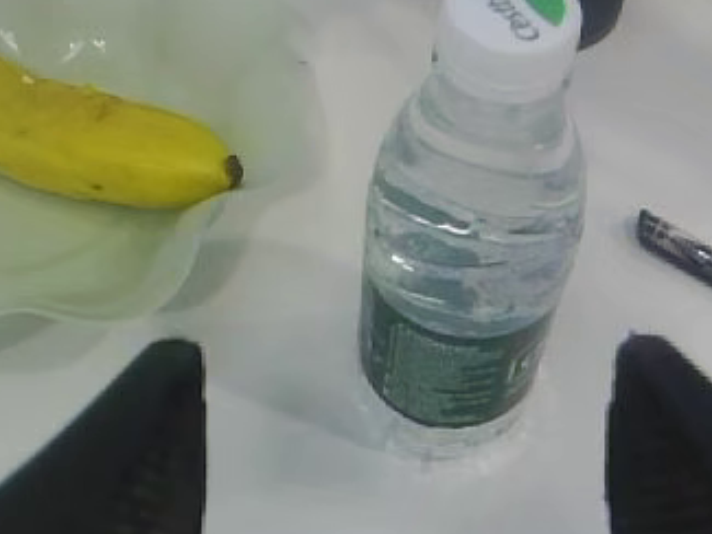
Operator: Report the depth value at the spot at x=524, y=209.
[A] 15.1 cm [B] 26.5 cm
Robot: B
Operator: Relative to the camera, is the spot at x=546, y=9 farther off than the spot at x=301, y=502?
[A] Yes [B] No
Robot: B
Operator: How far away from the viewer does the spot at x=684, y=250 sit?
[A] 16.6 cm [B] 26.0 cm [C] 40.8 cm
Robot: C
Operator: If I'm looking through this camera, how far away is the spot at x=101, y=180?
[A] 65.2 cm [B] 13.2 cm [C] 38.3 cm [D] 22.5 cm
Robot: C
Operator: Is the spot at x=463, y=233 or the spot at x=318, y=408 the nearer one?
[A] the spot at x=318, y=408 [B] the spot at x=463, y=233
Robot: B
